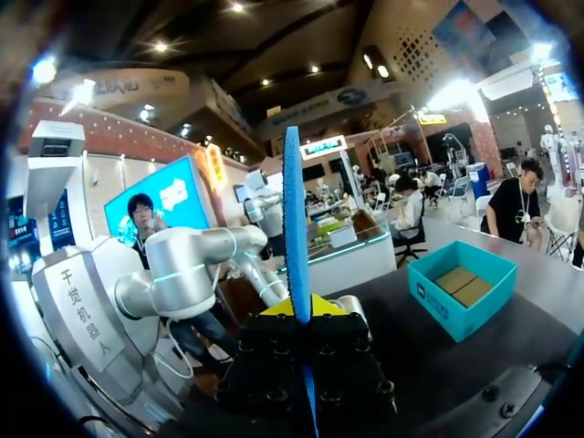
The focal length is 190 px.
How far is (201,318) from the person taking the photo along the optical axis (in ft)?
3.468

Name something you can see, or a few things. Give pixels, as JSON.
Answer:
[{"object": "insole", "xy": [294, 220]}]

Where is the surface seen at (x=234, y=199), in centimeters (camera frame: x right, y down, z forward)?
(-215.3, -76.8, 559.9)

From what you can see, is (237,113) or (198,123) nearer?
(198,123)

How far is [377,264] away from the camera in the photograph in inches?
56.06

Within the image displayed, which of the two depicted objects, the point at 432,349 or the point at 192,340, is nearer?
the point at 432,349

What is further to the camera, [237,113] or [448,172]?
[237,113]

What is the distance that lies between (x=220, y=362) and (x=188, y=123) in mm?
4589

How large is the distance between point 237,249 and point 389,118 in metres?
7.052

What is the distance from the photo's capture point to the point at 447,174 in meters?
4.309

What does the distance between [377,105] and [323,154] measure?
2.831 m

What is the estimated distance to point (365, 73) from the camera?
4702mm

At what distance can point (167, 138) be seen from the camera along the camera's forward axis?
287.5 centimetres

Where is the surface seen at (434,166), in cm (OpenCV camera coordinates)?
(412.5, -184.2, 491.3)

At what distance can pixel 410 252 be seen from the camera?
2029mm

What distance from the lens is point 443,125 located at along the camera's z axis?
440.7 centimetres

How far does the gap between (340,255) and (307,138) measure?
6600mm

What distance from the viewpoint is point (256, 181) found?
2.024 meters
